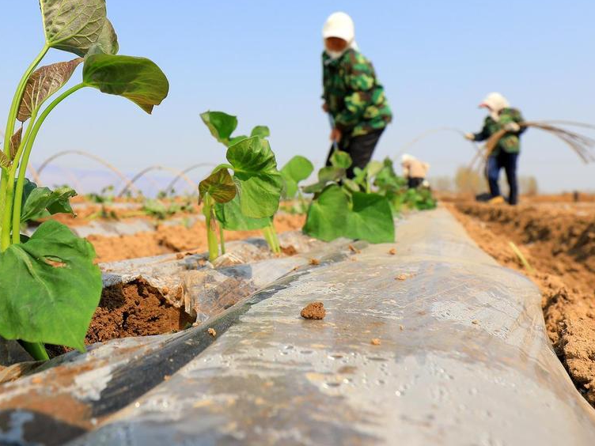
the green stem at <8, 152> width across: 0.005 metres
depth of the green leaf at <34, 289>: 0.313 metres
